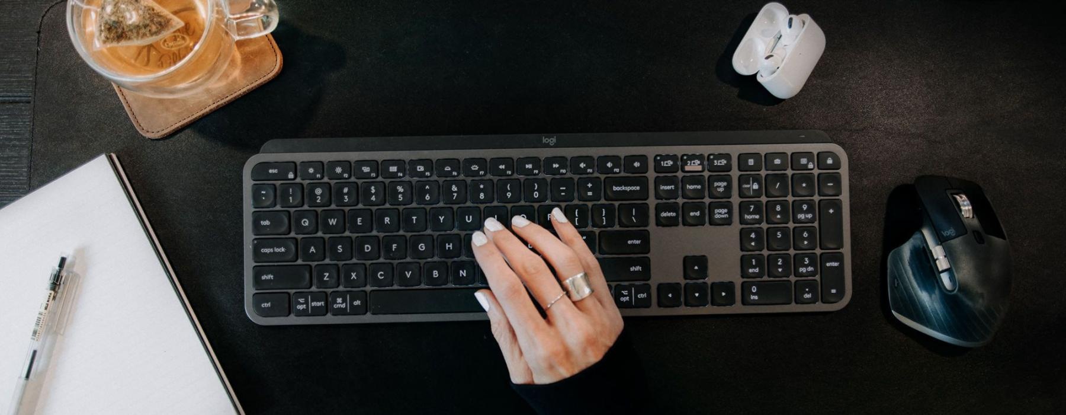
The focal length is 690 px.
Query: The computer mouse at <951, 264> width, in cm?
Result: 8.4 centimeters
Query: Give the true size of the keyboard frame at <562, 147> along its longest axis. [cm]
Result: 43.6 centimeters
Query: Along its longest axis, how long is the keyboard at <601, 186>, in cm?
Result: 42.8 centimeters
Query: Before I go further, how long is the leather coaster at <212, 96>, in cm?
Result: 12.0 centimeters
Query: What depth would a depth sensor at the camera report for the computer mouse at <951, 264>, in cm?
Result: 46.7 centimeters
